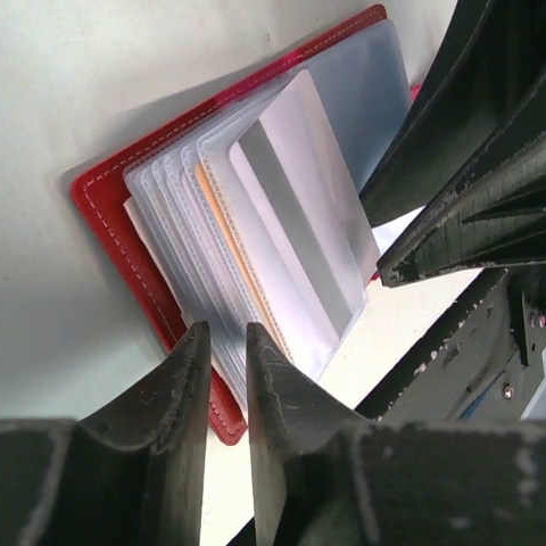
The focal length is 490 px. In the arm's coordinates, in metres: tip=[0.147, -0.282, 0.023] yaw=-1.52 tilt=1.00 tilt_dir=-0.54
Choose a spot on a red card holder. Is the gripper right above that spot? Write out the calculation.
Red card holder: pixel (97, 190)
Where the gripper would land: (193, 324)
Offset right in the picture ≈ -0.035 m
Offset up in the picture ≈ 0.043 m
Picture right, in the arm's axes = (cos(yaw), sin(yaw)) = (cos(-1.52), sin(-1.52)) = (0.051, -0.999)
Picture up, in the arm's axes = (-sin(yaw), cos(yaw)) = (0.999, 0.051)
Move = offset right × picture right + offset up × picture up = -0.035 × (0.051, -0.999) + 0.043 × (0.999, 0.051) = (0.041, 0.037) m
New position = tip + move = (0.147, -0.282) + (0.041, 0.037) = (0.188, -0.245) m
Distance to move = √(0.041² + 0.037²) = 0.055 m
Lined up (within 0.02 m)? 0.055 ≥ 0.02, so no
